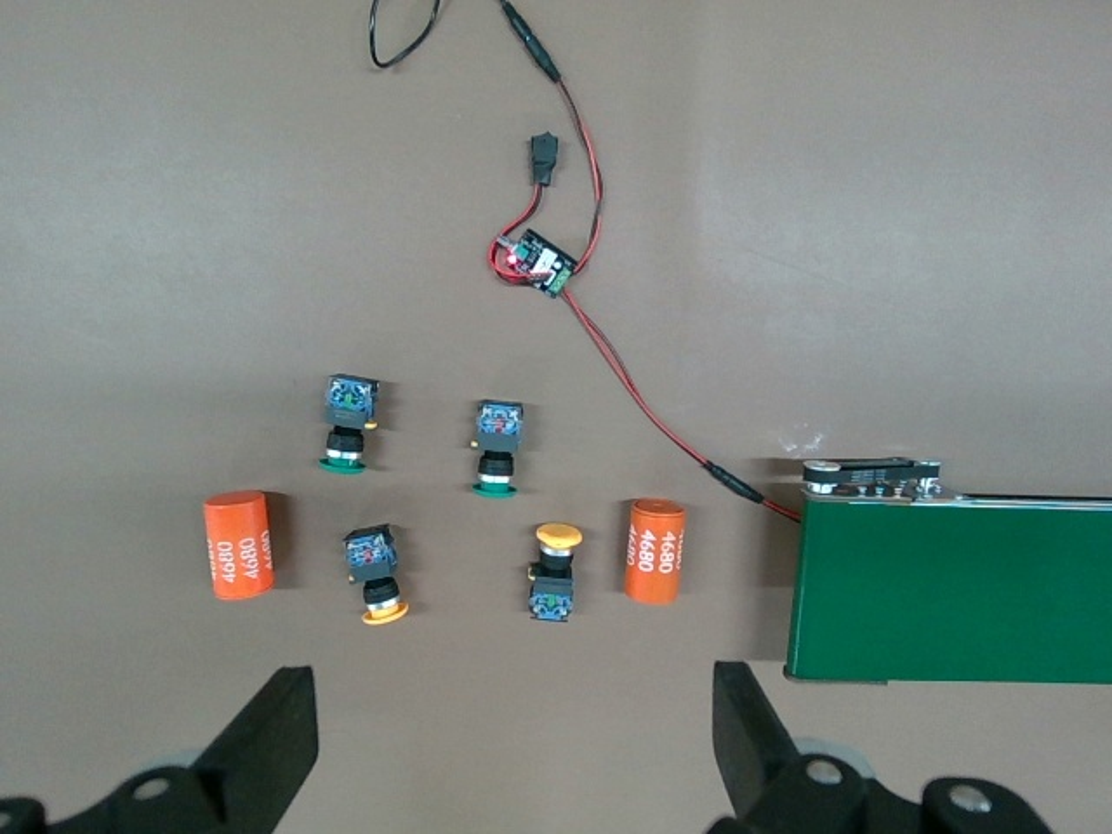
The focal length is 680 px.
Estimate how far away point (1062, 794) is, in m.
0.644
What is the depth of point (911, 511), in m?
0.520
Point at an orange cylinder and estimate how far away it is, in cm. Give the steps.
Pixel: (237, 525)
Edges: (233, 492), (244, 597)
Span in the image = sqrt((244 - 233)**2 + (597 - 492)**2) = 106 px
True span ~ 8.7 cm
Distance from the camera = focal length * true span / span in the image = 680 * 8.7 / 106 = 55.8 cm
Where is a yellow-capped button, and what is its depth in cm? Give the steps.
Pixel: (558, 537)
Edges: (537, 536), (581, 536)
Span in the image = 581 - 537 = 44 px
True span ~ 3.7 cm
Distance from the camera = focal length * true span / span in the image = 680 * 3.7 / 44 = 57.2 cm
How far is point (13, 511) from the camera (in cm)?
57.3
